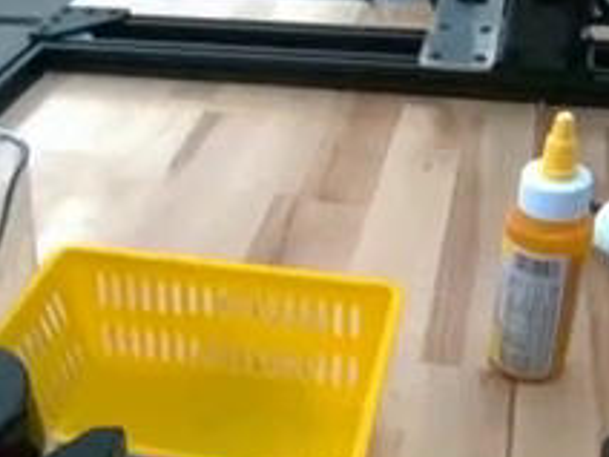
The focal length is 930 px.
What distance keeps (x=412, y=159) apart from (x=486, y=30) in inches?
6.22

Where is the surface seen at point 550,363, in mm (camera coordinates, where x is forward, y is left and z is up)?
(402, -106, -59)

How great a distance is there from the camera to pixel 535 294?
385mm

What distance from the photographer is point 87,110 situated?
648mm

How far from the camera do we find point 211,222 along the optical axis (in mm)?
526

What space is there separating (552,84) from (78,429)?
403 millimetres

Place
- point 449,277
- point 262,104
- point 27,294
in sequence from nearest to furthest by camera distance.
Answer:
point 27,294, point 449,277, point 262,104

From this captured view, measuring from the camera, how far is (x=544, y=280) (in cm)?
38.0

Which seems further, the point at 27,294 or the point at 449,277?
the point at 449,277

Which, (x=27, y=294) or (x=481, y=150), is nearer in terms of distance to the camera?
(x=27, y=294)

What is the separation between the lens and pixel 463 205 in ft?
1.754

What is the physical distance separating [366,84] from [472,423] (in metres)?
0.330

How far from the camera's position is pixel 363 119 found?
0.629 metres

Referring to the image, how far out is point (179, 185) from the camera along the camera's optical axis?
56.1 cm

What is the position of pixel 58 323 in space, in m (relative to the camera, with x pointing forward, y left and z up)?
(0.393, 0.105, -0.041)

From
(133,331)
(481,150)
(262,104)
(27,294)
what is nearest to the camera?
(27,294)

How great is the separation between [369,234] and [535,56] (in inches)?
8.16

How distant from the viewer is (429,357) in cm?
42.3

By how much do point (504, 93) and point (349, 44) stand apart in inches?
4.97

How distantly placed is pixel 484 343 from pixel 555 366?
38 mm

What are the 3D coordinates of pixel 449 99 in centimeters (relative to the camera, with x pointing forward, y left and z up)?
(65.0, -9.9, 8.7)

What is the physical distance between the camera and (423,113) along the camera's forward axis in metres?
0.630

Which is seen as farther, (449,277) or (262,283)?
(449,277)
